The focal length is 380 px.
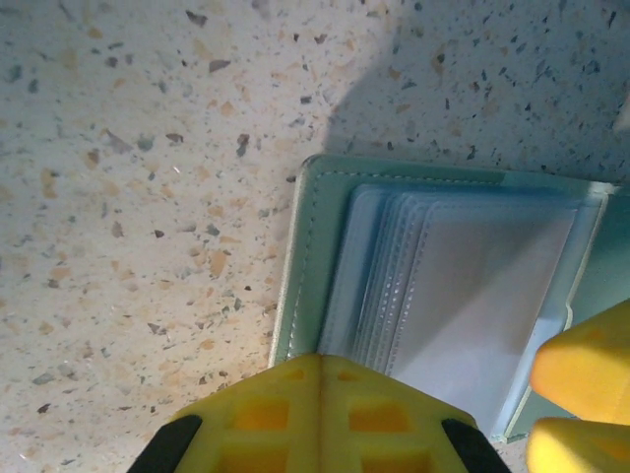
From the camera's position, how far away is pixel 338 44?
0.241 feet

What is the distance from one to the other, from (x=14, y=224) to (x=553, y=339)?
0.125m

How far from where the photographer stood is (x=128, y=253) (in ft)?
0.234

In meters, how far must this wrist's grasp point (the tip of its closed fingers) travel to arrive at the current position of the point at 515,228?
0.061

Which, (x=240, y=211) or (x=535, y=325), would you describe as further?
(x=535, y=325)

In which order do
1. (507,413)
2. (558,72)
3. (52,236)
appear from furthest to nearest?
(507,413) → (558,72) → (52,236)

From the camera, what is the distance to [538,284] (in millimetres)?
109

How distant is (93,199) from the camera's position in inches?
2.59

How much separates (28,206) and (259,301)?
0.153ft

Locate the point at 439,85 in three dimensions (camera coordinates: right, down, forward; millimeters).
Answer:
(28, -34, 86)

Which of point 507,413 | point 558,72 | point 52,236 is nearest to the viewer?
point 52,236

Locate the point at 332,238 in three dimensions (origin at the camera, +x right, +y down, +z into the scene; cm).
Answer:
(0.4, 0.1, 8.3)

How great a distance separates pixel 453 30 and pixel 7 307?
10.3cm

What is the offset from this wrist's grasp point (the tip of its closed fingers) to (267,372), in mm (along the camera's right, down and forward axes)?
(-11, -6, -13)

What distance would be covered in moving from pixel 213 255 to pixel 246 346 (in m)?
0.025

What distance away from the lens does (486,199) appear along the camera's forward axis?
0.091m

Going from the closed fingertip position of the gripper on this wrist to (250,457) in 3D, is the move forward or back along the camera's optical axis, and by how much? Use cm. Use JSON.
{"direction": "back", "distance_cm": 3.4}

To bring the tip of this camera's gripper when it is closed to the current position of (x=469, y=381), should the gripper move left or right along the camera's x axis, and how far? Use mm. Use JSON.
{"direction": "right", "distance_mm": 44}

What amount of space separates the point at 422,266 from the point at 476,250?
1.6 centimetres

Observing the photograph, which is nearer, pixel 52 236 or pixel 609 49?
pixel 52 236

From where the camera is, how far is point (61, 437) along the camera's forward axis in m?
0.079

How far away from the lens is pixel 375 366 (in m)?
0.093

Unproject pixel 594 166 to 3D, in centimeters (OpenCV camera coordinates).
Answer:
(8.8, -2.2, 12.0)

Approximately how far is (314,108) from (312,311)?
0.045 metres

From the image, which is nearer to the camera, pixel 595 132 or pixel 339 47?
pixel 339 47

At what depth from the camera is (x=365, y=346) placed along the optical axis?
92mm

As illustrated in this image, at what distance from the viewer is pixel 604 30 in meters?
0.101
